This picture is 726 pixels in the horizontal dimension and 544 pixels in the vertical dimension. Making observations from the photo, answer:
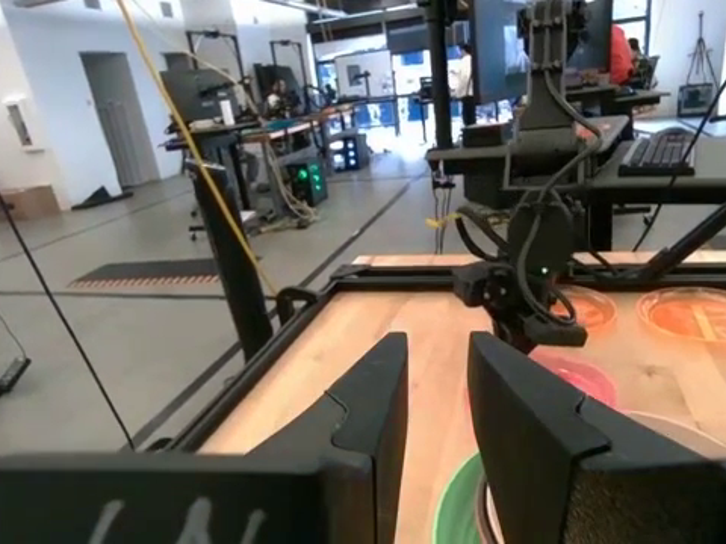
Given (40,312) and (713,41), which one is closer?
(40,312)

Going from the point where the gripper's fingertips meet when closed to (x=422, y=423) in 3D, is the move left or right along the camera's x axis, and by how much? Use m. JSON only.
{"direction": "right", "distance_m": 0.048}

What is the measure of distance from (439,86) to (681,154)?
0.634 m

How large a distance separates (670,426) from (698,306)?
0.367 meters

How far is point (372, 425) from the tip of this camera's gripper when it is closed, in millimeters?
46

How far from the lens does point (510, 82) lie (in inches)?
49.33

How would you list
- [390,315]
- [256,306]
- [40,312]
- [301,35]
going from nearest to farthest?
[390,315], [256,306], [40,312], [301,35]

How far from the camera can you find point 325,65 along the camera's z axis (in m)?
5.924

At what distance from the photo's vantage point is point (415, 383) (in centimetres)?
59.3

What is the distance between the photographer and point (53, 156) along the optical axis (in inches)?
244.27

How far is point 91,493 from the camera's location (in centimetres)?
3.5

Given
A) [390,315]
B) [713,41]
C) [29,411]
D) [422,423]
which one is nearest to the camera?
[422,423]

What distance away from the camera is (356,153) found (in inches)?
241.78

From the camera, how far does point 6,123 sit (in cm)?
612.9

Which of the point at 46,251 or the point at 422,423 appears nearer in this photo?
the point at 422,423

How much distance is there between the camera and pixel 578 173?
478 millimetres

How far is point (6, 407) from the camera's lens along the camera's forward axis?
2.443 m

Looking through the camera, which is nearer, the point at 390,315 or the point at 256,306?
the point at 390,315

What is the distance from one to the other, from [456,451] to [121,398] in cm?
225.9

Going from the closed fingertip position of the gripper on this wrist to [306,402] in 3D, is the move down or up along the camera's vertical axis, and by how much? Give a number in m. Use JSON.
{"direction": "down", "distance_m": 0.136}

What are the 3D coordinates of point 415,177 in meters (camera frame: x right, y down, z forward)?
(0.616, -1.102, 5.711)

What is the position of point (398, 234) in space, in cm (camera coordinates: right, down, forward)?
(29.5, -30.1, 399.4)

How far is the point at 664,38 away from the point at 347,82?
3.550m

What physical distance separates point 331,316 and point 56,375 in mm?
2493

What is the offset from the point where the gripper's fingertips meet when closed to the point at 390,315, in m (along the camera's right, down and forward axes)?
(0.029, 0.048, 0.669)

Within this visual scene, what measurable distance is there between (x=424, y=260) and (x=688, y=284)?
45.4 cm

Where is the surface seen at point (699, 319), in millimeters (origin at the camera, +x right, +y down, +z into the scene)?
(450, 64, 623)
